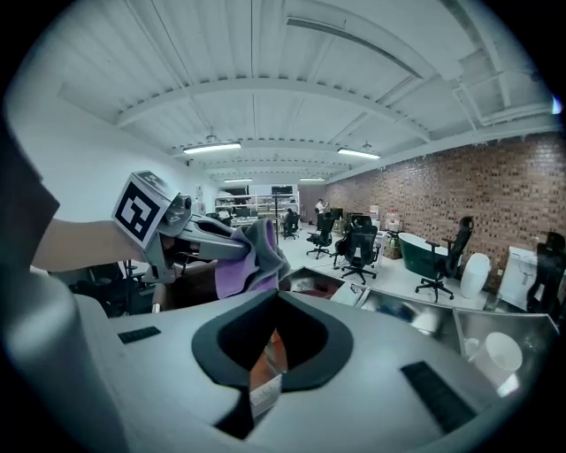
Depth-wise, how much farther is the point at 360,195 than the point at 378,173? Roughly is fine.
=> The point at 360,195 is farther by 0.8 m.
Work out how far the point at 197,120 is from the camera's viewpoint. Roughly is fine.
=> Roughly 1.8 m from the viewpoint.
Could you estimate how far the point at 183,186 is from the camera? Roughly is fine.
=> Looks like 3.2 m.
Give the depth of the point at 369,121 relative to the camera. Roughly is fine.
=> 1.8 m from the camera.
